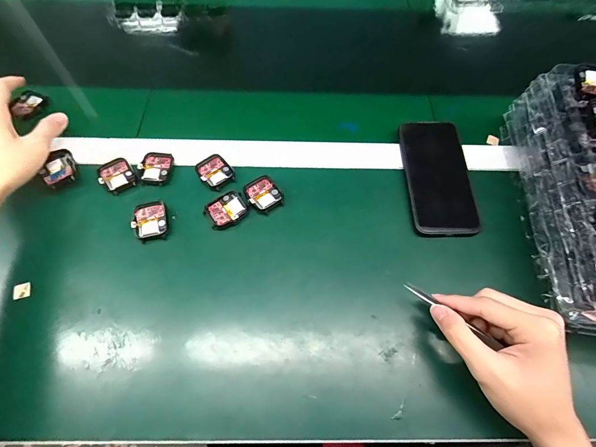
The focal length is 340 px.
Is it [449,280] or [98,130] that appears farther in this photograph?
[98,130]

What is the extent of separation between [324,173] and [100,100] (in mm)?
345

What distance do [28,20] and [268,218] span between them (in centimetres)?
78.2

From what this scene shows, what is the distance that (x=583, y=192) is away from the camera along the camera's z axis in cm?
31.3

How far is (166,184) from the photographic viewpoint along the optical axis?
42.1 cm

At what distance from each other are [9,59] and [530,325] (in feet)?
5.818

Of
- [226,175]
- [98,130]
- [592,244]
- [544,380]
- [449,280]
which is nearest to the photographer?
[544,380]

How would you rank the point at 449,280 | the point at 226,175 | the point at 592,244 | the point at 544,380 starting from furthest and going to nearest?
the point at 226,175, the point at 449,280, the point at 592,244, the point at 544,380

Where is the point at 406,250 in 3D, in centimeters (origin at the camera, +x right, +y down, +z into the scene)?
(12.7, 3.2, 39.5)

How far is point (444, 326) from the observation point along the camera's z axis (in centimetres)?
30.6

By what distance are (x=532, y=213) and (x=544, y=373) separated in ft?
0.561

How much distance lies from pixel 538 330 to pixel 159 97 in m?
0.519

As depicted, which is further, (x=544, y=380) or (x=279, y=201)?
(x=279, y=201)

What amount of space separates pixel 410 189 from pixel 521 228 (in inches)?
5.40

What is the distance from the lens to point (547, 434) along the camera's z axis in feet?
0.858

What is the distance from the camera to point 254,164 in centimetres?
43.7

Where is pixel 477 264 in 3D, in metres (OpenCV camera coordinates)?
(0.201, 0.046, 0.375)

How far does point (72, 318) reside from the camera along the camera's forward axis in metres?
0.354

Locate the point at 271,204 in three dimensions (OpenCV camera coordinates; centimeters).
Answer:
(-3.0, -2.2, 40.6)

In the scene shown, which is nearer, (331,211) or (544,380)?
(544,380)

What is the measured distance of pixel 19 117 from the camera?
1.567 ft

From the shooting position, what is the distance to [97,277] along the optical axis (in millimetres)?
376

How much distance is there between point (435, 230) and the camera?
387 mm
